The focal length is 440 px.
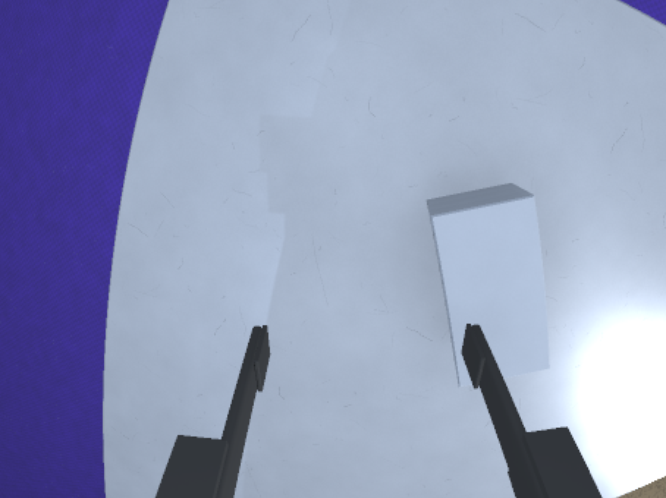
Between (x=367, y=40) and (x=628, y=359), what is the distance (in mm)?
218

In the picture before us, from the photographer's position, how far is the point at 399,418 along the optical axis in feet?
0.765

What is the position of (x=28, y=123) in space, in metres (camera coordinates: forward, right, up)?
(1.168, -1.008, 0.396)

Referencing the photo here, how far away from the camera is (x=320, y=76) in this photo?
19.2cm

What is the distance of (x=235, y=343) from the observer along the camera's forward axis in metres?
0.237

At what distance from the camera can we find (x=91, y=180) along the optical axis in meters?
1.174

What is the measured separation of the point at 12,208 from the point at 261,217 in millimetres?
1525

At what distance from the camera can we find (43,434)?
1568mm

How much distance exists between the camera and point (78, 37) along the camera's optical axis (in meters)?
1.063

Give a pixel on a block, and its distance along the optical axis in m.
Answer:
(493, 276), 0.163 m

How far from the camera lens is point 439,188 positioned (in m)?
0.197

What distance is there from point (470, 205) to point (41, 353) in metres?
1.774

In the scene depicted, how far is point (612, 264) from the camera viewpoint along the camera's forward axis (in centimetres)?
19.1

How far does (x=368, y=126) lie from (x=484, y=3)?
0.264ft

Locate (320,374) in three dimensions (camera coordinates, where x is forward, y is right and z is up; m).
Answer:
(0.233, -0.007, -0.068)
